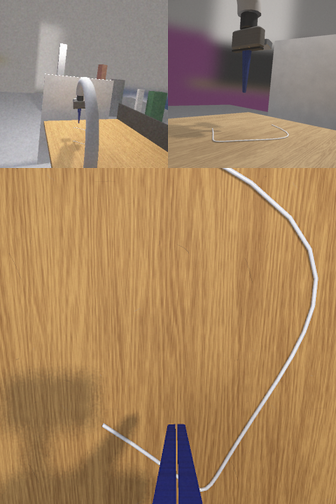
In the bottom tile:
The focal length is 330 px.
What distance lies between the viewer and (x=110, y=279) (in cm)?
25.2

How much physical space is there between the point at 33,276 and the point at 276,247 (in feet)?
0.606

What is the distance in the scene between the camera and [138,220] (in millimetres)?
243

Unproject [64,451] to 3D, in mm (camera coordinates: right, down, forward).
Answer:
(-89, 99, 284)

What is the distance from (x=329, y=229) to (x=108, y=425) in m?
0.234

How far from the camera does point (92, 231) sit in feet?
0.799

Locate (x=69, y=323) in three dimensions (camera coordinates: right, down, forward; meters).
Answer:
(-0.077, -0.010, 0.259)

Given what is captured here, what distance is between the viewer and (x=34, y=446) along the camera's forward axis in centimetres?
28.2

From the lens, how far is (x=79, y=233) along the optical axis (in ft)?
0.799

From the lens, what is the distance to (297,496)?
30.3 centimetres

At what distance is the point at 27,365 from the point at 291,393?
218mm

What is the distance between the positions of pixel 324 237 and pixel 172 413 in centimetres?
18.4

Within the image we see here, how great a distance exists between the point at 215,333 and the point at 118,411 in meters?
0.103

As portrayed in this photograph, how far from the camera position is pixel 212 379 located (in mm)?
273

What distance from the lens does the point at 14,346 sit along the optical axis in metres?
0.262

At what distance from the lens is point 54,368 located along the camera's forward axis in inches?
10.51

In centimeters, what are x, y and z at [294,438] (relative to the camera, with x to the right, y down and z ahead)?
(11.1, 8.9, 28.9)
